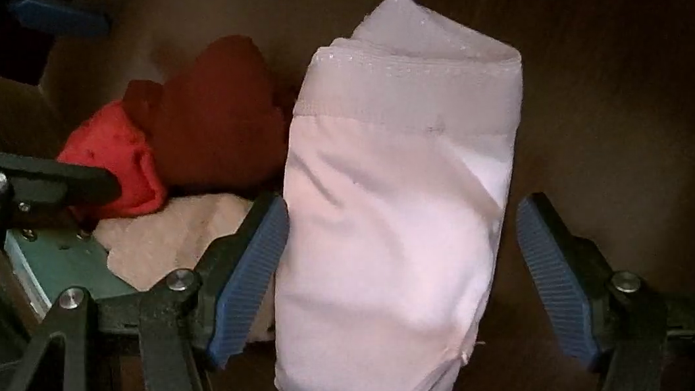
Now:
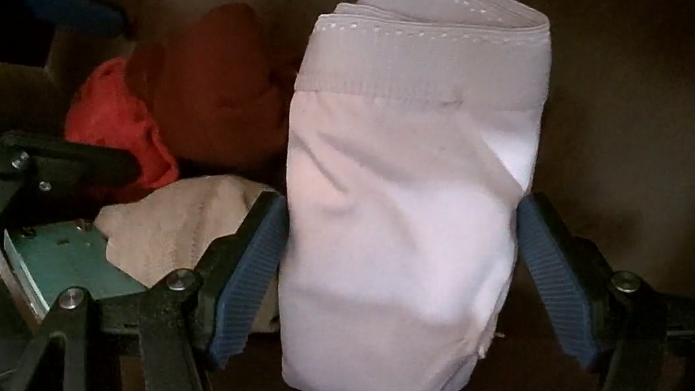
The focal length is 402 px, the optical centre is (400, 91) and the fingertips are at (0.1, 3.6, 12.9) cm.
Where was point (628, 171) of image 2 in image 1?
[595, 191]
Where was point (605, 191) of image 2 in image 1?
[574, 210]
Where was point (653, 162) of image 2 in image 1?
[617, 183]
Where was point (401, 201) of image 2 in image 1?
[391, 215]
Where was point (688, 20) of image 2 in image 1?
[649, 53]
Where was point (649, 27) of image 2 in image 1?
[615, 60]
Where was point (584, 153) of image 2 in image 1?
[554, 175]
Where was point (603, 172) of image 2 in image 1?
[572, 192]
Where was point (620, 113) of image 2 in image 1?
[587, 139]
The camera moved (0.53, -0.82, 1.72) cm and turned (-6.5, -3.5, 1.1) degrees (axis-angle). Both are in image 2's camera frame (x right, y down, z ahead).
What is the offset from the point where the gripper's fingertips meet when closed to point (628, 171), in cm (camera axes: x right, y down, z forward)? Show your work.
In image 1: (595, 191)
Lens distortion: large, but it mostly cancels out here
Without the rotation = (595, 191) rotated by (6.5, 3.5, -1.1) degrees = (623, 142)
Shift in y = 142 − 171 = -29 px
Pixels from centre = 142 − 91 = 51 px
Depth = (focal length × move down − pixels from centre × move ahead) ÷ shift = (402 × (-0.82) − 51 × 1.72) ÷ (-29) = (-329.64 − 87.72) ÷ (-29) = -417.36 ÷ (-29) = 14.4 cm
Right of the camera ≈ 9.3 cm
Down from the camera ≈ 3.3 cm
Offset = (right, down, depth) − fingertips = (9.3, 3.3, 14.4) − (0.1, 3.6, 12.9) = (9.2, -0.3, 1.5) cm
Between the fingers? no
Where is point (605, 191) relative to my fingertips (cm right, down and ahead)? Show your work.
In image 1: (574, 210)
Lens distortion: large, but it mostly cancels out here
Without the rotation = (574, 210) rotated by (6.5, 3.5, -1.1) degrees = (601, 161)
Shift in y = 161 − 191 = -30 px
Pixels from centre = 161 − 91 = 70 px
Depth = (focal length × move down − pixels from centre × move ahead) ÷ shift = (402 × (-0.82) − 70 × 1.72) ÷ (-30) = (-329.64 − 120.4) ÷ (-30) = -450.04 ÷ (-30) = 15.0 cm
Right of the camera ≈ 8.6 cm
Down from the camera ≈ 4.2 cm
Offset = (right, down, depth) − fingertips = (8.6, 4.2, 15.0) − (0.1, 3.6, 12.9) = (8.5, 0.6, 2.1) cm
Between the fingers? no
